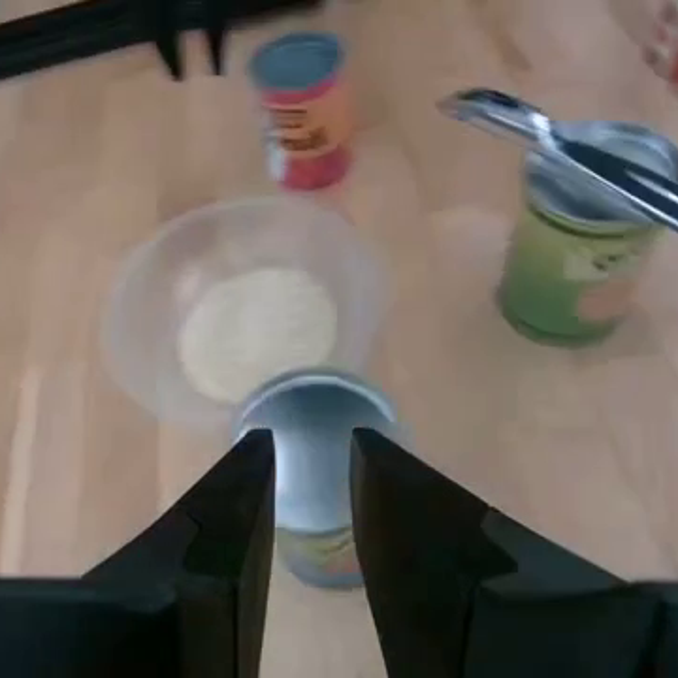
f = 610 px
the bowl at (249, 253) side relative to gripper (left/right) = left
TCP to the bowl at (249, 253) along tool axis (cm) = 29.3
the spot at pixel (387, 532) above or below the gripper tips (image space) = below
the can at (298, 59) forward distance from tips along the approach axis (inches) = 13.2
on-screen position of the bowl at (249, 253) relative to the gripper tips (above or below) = above
